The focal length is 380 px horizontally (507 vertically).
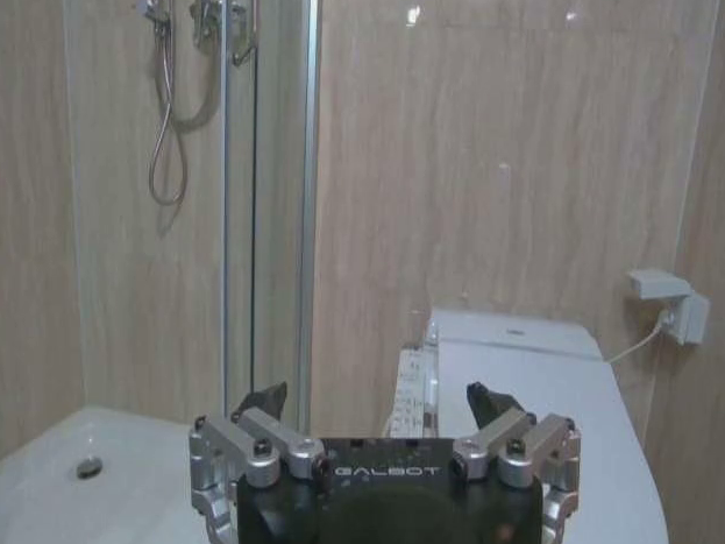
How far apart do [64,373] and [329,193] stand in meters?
1.060

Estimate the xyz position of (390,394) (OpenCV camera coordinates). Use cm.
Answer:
(8.2, 28.5, 116.3)

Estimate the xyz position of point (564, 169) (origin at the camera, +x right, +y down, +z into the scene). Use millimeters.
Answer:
(568, -216, 1057)

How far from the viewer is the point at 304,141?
3.694 ft

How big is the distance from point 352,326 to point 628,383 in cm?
79.7

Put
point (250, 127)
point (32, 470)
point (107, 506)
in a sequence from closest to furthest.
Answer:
point (250, 127) < point (107, 506) < point (32, 470)

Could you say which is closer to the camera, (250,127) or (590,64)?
(250,127)

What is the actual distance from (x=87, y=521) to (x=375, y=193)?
1.001m

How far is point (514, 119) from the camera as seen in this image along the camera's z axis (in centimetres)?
107.1

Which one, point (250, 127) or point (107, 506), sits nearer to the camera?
point (250, 127)

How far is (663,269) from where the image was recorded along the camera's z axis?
39.98 inches

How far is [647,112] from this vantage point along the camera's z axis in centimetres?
100.9

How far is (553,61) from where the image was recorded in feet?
3.415

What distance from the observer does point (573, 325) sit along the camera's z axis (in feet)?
3.289

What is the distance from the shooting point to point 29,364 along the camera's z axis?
1.198 meters

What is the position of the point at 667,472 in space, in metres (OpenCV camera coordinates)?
(0.833, 0.411, 1.016)

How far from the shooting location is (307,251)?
1178 mm

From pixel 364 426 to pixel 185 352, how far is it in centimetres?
64.5

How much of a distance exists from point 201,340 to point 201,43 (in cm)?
71.8

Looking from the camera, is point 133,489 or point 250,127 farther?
point 133,489

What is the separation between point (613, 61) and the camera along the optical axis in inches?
40.03

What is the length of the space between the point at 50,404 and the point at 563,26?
184.6 cm

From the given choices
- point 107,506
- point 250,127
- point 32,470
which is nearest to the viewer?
point 250,127
